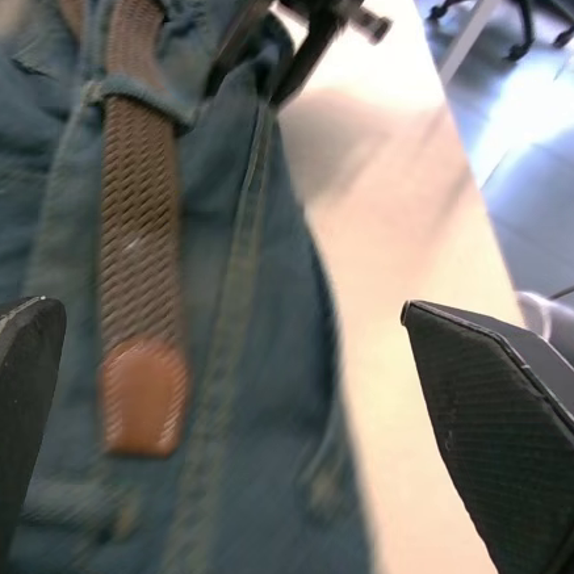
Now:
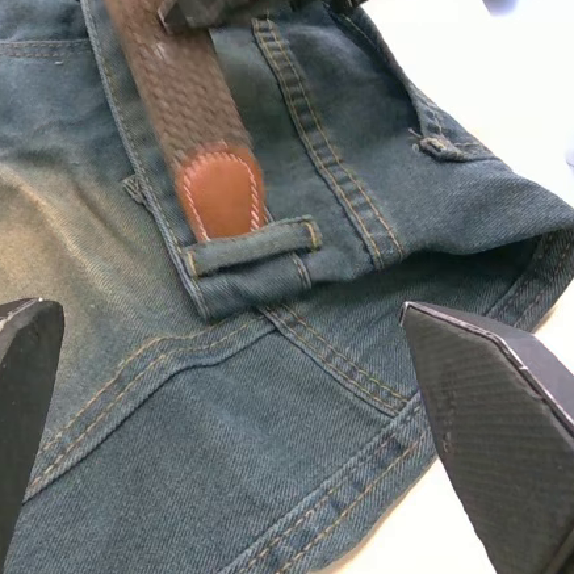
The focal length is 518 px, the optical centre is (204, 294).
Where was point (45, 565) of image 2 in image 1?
out of view
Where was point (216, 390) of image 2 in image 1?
hidden
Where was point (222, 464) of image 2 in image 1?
hidden
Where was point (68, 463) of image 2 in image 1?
hidden
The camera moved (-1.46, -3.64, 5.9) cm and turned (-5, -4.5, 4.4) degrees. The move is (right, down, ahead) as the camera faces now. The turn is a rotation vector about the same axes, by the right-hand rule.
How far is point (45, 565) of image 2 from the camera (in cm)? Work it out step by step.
In image 1: out of view, so can't triangulate
Depth by eye ≈ 14.8 cm
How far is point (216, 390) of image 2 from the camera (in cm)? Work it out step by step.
In image 1: hidden, so can't triangulate
Depth by eye ≈ 17.6 cm
